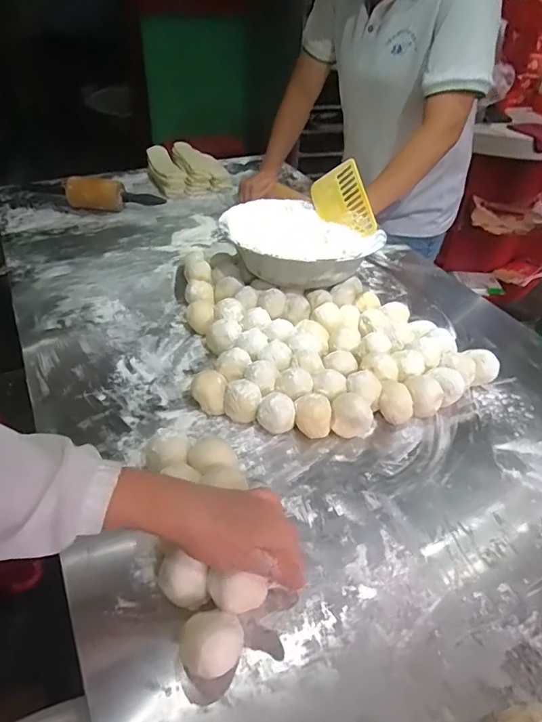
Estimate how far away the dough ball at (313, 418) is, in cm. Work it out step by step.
Edges: (314, 392), (314, 439)
Physical span ≈ 6.1 cm
Span in pixels = 439 − 392 = 47 px
Focal length ≈ 480 px
Depth = focal length × physical span / span in pixels = 480 × 6.1 / 47 = 62.3 cm
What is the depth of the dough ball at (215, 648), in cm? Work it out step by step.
Edges: (211, 610), (211, 680)
Physical span ≈ 6.0 cm
Span in pixels = 680 − 610 = 70 px
Depth = focal length × physical span / span in pixels = 480 × 6.0 / 70 = 41.1 cm
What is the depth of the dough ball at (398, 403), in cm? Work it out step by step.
Edges: (395, 381), (395, 425)
Physical span ≈ 6.1 cm
Span in pixels = 425 − 381 = 44 px
Depth = focal length × physical span / span in pixels = 480 × 6.1 / 44 = 66.5 cm
